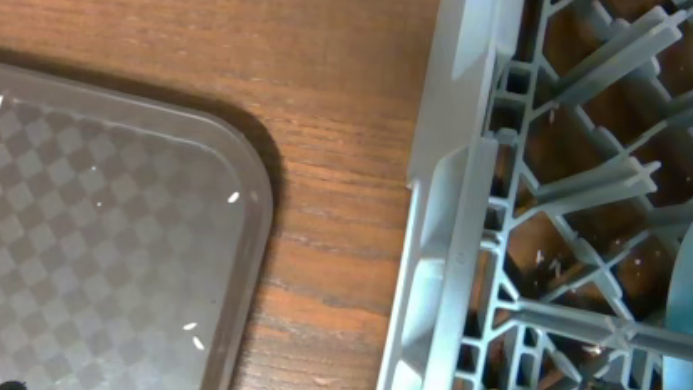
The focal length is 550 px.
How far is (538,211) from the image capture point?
0.861ft

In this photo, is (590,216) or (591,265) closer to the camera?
(591,265)

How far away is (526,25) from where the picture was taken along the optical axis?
282 millimetres

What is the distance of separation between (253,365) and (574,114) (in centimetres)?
19.8

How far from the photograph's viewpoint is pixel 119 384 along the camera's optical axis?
0.26 meters

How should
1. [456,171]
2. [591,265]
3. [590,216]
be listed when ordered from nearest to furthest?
1. [456,171]
2. [591,265]
3. [590,216]

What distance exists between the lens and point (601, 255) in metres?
0.28

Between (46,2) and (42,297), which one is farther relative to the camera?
(46,2)

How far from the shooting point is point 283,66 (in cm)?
28.6

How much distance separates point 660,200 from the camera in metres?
0.28

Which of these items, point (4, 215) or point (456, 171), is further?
point (4, 215)

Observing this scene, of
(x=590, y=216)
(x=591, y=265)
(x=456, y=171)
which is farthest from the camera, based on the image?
(x=590, y=216)

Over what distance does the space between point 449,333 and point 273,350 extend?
12.2cm

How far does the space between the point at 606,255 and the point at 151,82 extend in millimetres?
240

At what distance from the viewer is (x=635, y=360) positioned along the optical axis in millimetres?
256

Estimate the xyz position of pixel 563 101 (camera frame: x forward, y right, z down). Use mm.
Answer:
(268, 101, -43)

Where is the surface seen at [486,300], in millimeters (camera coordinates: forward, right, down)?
(260, 65, 50)

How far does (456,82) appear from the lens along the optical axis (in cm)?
21.8

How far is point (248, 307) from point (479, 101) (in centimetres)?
15.0

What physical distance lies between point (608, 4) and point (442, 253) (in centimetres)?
16.9

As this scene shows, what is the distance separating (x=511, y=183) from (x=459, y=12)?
81 mm

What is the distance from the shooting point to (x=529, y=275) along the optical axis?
276 millimetres

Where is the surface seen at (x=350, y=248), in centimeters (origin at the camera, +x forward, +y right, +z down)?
(27.5, 0.1, 2.7)
